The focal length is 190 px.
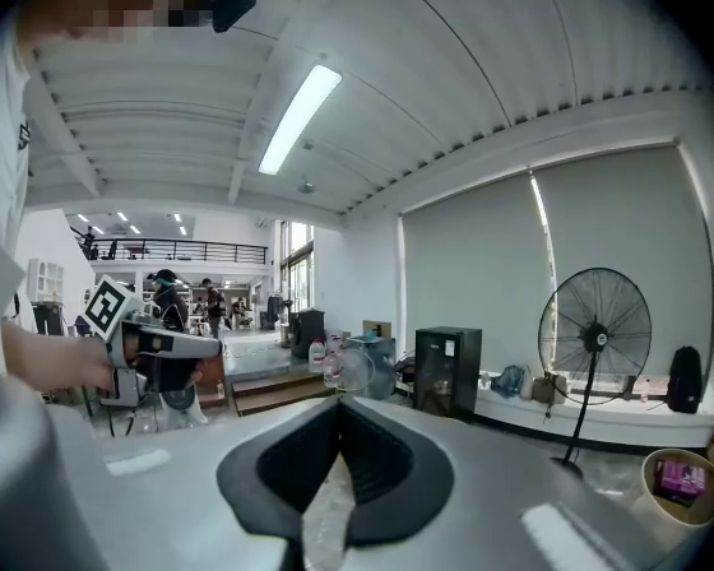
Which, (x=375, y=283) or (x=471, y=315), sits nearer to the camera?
(x=471, y=315)

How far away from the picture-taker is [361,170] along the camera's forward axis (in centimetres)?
214.9

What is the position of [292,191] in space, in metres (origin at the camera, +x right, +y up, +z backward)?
(-0.892, 1.348, -2.529)

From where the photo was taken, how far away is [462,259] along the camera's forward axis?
191.6 centimetres

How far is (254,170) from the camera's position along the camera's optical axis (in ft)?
6.286

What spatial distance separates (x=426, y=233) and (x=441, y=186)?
561mm

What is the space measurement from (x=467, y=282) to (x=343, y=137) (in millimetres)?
1871

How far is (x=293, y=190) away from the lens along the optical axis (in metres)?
2.499

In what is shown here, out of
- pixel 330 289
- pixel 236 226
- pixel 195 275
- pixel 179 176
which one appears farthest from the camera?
pixel 236 226

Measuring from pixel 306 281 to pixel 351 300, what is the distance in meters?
2.328

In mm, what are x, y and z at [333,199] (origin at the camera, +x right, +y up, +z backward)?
(-344, 1316, -2815)

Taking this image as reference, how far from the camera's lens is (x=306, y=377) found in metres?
2.498

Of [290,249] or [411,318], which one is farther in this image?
[290,249]

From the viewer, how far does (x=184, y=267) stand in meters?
5.260

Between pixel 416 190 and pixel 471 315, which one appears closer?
pixel 471 315

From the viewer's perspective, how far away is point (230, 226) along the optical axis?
20.413 feet

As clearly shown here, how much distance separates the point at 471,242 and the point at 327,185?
6.210 ft

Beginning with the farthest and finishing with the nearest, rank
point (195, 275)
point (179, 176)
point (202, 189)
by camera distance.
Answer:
point (195, 275)
point (202, 189)
point (179, 176)

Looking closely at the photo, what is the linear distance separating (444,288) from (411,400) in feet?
4.536

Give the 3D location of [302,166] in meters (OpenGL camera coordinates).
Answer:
(-0.599, 1.386, -2.000)

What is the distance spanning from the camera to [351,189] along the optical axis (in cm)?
256.7

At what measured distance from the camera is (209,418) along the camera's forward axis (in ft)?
4.840

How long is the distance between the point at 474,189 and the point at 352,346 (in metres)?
2.226
